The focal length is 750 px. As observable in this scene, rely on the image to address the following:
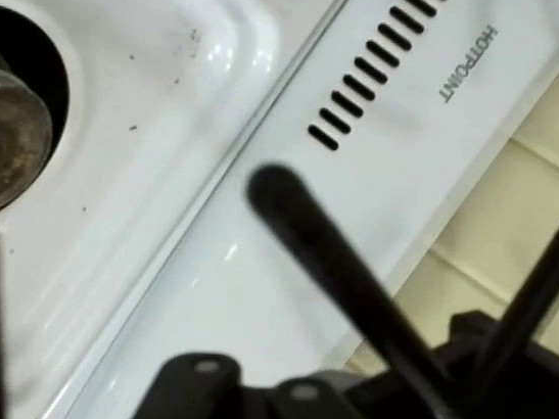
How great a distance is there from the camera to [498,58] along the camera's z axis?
0.392m

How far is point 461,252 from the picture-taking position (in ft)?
1.438

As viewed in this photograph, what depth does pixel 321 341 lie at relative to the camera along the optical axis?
388mm

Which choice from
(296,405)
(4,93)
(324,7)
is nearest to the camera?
(296,405)

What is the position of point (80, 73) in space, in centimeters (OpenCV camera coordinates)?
(-8.7, -6.0, 34.4)

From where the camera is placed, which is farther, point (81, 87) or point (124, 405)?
point (124, 405)

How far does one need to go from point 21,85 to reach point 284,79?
148 mm

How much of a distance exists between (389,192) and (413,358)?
273mm

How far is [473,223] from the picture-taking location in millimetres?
440

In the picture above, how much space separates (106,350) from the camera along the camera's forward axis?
422 mm

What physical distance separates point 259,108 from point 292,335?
0.123 m

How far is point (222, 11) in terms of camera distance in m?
0.369

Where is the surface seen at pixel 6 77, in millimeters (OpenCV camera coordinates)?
(-104, -50, 302)

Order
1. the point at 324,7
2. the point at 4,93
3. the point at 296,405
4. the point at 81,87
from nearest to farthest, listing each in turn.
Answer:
the point at 296,405
the point at 4,93
the point at 81,87
the point at 324,7

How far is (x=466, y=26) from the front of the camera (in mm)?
395

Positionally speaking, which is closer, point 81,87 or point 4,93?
point 4,93

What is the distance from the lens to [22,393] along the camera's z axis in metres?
0.418

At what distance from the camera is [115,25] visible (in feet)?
1.128

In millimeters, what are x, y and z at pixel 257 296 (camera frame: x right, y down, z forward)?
(-12, 47, 400)

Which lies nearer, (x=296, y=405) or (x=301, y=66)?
(x=296, y=405)

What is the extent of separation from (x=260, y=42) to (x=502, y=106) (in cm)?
13.0

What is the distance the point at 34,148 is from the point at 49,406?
17.5 centimetres

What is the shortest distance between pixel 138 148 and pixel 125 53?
55mm
